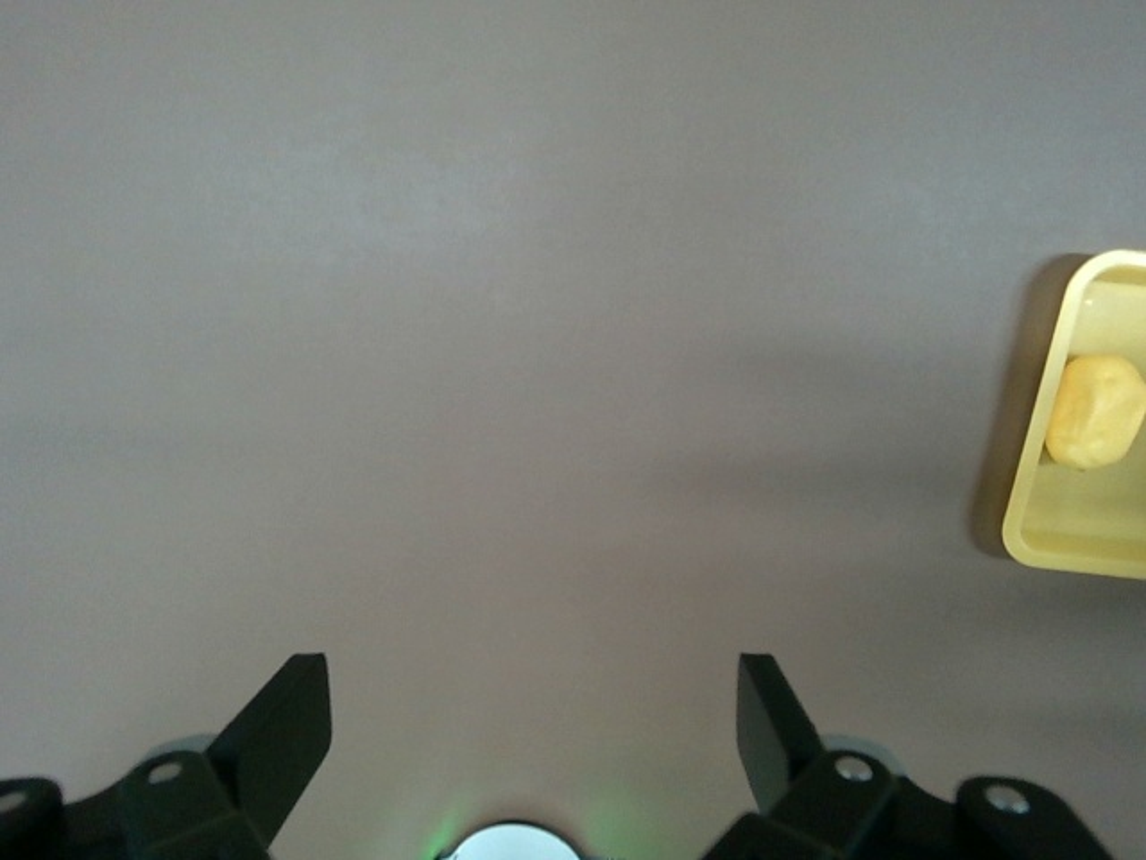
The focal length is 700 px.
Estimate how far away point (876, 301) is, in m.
0.57
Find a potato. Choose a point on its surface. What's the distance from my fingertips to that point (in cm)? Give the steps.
Where the fingertips would meet: pixel (535, 700), depth ≈ 16.4 cm
Potato: pixel (1096, 411), depth ≈ 54.5 cm
Ahead = object depth − fingertip depth = 54.5 − 16.4 = 38.1 cm
Right of the fingertips ≈ 42.1 cm
Down from the fingertips ≈ -8.3 cm
Total distance = √(ahead² + right² + down²) = √(38.1² + 42.1² + (-8.3)²) = 57.4 cm
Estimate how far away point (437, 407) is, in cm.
61.3
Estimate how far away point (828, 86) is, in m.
0.53
